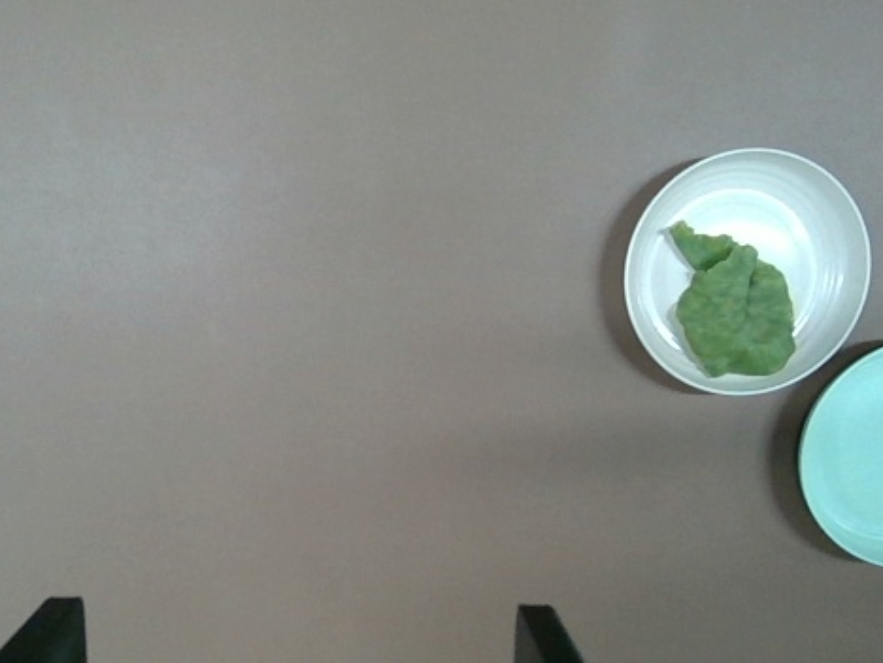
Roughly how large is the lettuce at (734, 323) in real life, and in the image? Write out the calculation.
Real size ≈ 11.3 cm
Edges: (728, 237), (738, 374)
Apparent size = √((738 - 728)² + (374 - 237)²) = 137 px
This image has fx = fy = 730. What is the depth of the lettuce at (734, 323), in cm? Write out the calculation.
Distance = focal length · real size / apparent size = 730 · 11.3 / 137 = 60.2 cm
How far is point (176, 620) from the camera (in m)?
0.652
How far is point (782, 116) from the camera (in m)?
0.591
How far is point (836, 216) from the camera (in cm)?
58.2
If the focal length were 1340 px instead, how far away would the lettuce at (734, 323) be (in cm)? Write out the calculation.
Distance = focal length · real size / apparent size = 1340 · 11.3 / 137 = 110.5 cm
